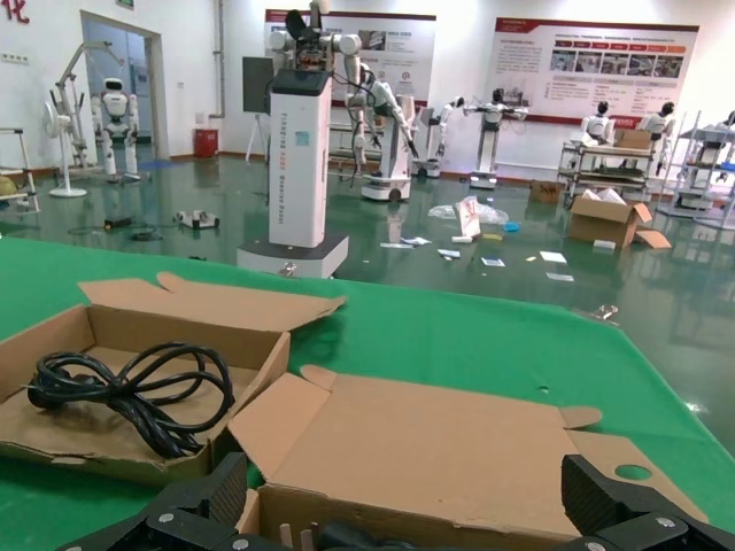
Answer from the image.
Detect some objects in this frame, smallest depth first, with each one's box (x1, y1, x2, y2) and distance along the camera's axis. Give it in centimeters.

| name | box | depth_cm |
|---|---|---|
| open brown cardboard box | [229, 366, 705, 551] | 33.6 |
| coiled black power cable | [28, 342, 234, 458] | 39.7 |
| open brown cardboard box | [0, 273, 345, 486] | 49.8 |
| metal rack | [0, 127, 40, 215] | 415.1 |
| open brown cardboard box | [570, 196, 671, 248] | 431.7 |
| white standing fan | [44, 102, 87, 197] | 487.6 |
| clear plastic bag | [428, 202, 509, 225] | 491.0 |
| white humanoid robot | [348, 64, 418, 202] | 530.1 |
| white humanoid robot | [92, 78, 140, 181] | 536.1 |
| metal rack | [656, 111, 735, 230] | 557.0 |
| white humanoid robot | [636, 102, 675, 177] | 565.8 |
| open brown cardboard box | [614, 130, 651, 150] | 587.3 |
| metal rack | [557, 142, 653, 202] | 594.8 |
| white humanoid robot | [568, 101, 614, 169] | 601.0 |
| white humanoid robot | [463, 88, 528, 189] | 666.7 |
| white humanoid robot | [412, 96, 465, 178] | 673.9 |
| red box | [194, 129, 218, 157] | 690.1 |

